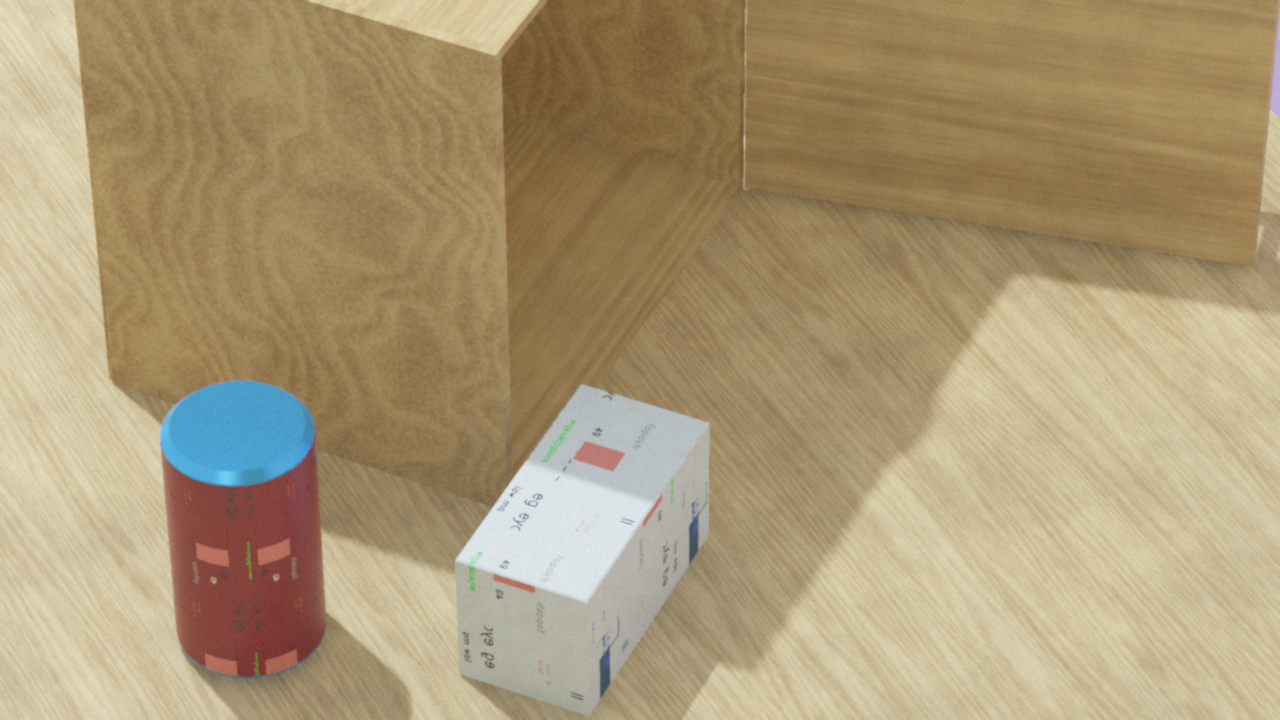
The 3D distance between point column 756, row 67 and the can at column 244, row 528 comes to 0.40 meters.
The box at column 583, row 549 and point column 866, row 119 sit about 0.34 meters from each other.
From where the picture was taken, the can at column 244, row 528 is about 2.21 meters away.
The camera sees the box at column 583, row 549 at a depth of 2.24 meters.
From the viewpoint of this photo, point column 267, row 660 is 2.27 meters away.
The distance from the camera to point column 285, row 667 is 2.27 meters.
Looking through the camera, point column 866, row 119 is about 2.48 meters away.
